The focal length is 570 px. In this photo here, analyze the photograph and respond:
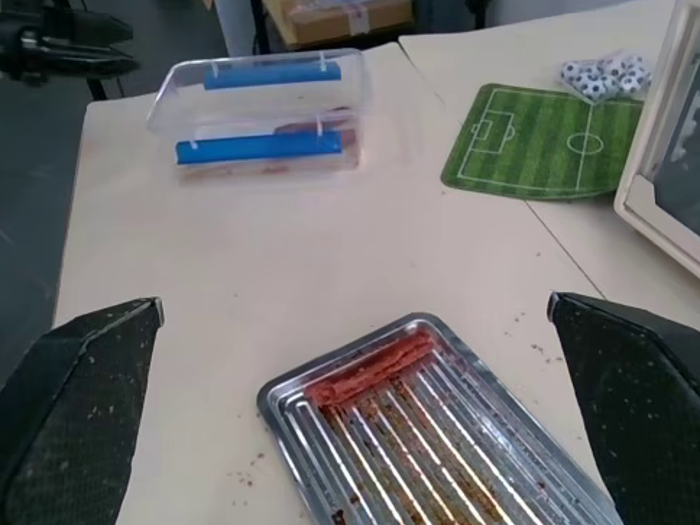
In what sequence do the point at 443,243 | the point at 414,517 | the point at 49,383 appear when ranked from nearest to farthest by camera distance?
the point at 49,383 → the point at 414,517 → the point at 443,243

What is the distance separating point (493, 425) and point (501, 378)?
1.54 inches

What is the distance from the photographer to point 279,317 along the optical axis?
43.4 cm

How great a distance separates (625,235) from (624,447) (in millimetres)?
441

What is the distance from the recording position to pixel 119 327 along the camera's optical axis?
0.273 feet

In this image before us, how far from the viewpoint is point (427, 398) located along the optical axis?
36.6cm

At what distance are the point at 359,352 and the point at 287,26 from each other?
1.042m

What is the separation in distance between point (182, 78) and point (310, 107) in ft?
0.479

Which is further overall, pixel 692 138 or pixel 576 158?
pixel 576 158

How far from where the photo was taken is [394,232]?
0.502 metres

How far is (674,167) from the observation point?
1.348 feet

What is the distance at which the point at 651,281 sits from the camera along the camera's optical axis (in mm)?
435

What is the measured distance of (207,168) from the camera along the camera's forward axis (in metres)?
0.593

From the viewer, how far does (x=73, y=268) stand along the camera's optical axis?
495 millimetres

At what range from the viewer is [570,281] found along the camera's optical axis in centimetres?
44.2

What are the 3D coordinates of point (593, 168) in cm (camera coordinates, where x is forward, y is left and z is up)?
(54.2, -22.9, 8.9)

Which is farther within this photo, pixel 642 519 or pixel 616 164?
pixel 616 164

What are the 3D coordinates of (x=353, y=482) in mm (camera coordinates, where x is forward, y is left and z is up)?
(326, -2, -127)

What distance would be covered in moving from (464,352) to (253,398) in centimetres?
14.5

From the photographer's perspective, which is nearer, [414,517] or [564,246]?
[414,517]

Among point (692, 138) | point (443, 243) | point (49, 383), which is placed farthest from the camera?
point (443, 243)

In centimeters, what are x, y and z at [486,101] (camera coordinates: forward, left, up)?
(65.1, -15.4, 18.2)
